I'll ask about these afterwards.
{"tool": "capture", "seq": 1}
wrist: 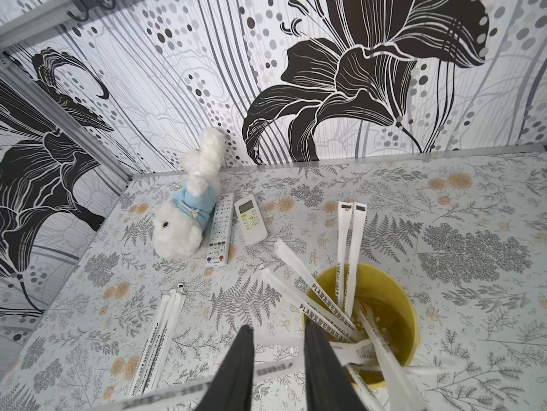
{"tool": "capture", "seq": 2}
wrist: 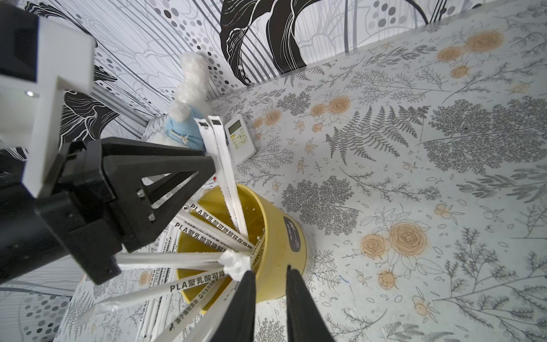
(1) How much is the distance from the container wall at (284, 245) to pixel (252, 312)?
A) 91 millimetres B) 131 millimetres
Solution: B
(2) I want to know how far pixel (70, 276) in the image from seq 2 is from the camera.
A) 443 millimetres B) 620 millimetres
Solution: B
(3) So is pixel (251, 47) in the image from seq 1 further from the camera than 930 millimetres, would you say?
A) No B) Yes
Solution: A
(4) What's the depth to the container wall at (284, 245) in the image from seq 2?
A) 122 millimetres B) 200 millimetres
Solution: B
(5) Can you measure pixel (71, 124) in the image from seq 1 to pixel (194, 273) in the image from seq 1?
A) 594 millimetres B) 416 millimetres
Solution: A
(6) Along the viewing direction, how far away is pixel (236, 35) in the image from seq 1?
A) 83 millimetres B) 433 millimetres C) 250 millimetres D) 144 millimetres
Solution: B
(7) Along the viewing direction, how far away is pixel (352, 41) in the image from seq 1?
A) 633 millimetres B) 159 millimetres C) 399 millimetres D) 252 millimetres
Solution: C
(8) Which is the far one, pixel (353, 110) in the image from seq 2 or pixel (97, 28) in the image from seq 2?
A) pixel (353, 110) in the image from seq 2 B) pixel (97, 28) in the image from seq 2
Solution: B
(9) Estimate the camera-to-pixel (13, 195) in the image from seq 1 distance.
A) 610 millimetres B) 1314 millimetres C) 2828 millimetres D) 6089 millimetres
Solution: A
